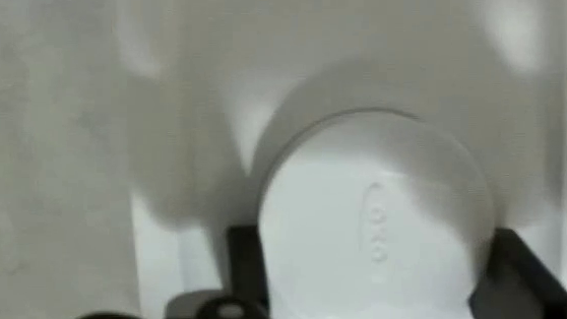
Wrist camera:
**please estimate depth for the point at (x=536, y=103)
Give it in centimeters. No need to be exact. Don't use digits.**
eighteen centimetres

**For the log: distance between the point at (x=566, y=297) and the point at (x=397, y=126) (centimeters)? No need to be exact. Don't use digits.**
five centimetres

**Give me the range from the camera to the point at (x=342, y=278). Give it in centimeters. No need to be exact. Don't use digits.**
seventeen centimetres

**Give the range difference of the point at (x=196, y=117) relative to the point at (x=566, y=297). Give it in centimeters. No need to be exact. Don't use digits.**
four centimetres

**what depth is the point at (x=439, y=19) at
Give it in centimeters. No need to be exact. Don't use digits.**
eighteen centimetres

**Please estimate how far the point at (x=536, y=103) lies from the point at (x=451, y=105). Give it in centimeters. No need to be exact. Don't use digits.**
two centimetres

